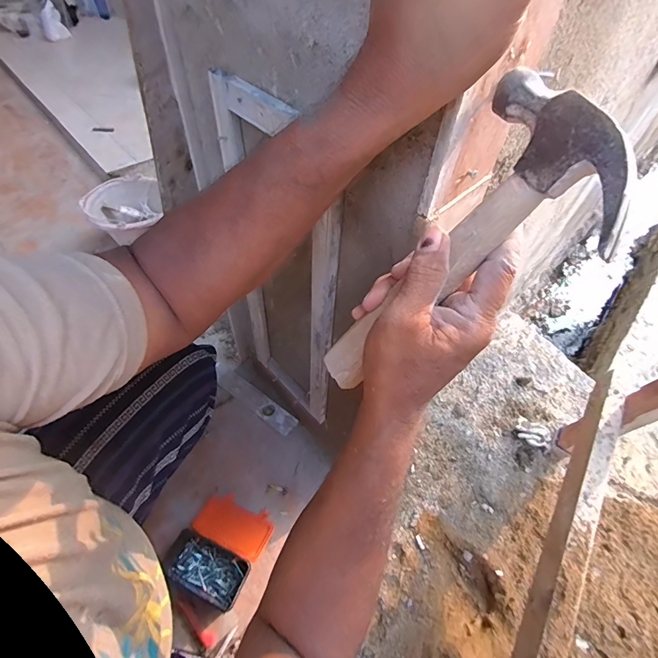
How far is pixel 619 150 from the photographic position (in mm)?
188

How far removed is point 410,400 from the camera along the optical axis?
256mm

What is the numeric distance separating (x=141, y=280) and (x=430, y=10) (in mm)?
257

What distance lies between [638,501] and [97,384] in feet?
3.516

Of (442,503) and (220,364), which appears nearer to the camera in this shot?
(442,503)

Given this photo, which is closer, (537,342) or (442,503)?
(442,503)

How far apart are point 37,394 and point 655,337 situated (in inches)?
67.25

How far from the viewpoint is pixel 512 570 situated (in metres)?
0.723

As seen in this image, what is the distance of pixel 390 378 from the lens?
0.253 meters

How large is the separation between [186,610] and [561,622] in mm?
589

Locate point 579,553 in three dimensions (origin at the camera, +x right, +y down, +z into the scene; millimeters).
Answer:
(366, 327, 551)

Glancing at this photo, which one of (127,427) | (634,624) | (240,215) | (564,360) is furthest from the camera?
(564,360)

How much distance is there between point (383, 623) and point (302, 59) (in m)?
0.842

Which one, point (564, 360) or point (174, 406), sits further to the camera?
point (564, 360)

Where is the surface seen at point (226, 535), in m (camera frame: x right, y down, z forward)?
(-0.193, 0.391, 0.714)

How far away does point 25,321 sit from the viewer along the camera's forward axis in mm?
218

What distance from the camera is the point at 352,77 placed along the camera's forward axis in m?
0.201

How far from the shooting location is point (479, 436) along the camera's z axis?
0.948m

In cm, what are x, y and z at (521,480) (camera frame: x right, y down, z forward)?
(44.7, 35.4, 87.9)

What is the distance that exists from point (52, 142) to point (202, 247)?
1.741m

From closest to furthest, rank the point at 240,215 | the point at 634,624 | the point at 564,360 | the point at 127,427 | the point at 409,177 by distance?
the point at 240,215 < the point at 409,177 < the point at 127,427 < the point at 634,624 < the point at 564,360

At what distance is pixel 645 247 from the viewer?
6.794 ft

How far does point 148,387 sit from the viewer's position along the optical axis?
52.3cm
